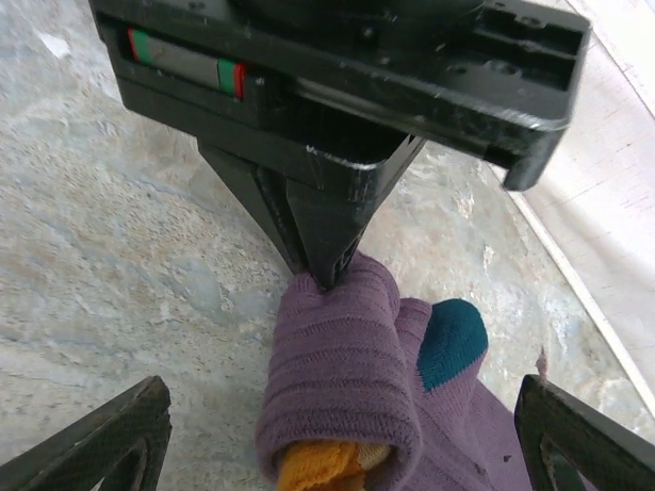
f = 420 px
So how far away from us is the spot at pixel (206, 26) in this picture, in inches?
3.0
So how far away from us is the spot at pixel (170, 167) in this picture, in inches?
6.5
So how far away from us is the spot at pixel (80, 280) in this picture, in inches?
5.2
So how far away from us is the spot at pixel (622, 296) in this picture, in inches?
11.3
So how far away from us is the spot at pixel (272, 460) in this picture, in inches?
4.5
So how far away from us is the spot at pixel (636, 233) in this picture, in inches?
10.5
